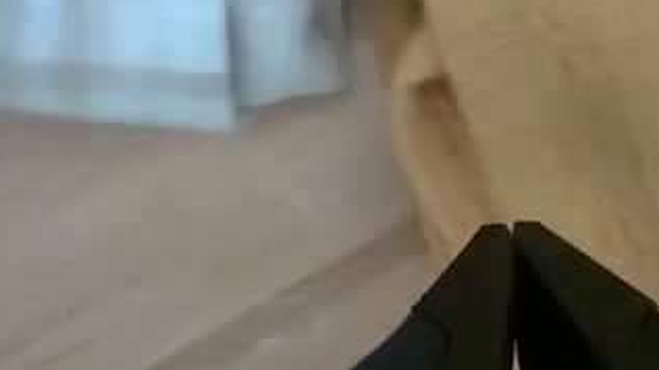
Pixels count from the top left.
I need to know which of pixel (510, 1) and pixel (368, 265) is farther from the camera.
Pixel (368, 265).
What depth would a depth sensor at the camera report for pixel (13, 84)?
14 cm.
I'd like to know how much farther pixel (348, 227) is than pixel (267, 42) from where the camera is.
3 cm.
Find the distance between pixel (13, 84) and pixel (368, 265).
9 cm.
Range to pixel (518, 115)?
15 cm.
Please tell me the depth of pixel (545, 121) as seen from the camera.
15 cm.
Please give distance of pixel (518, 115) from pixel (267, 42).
6 cm.
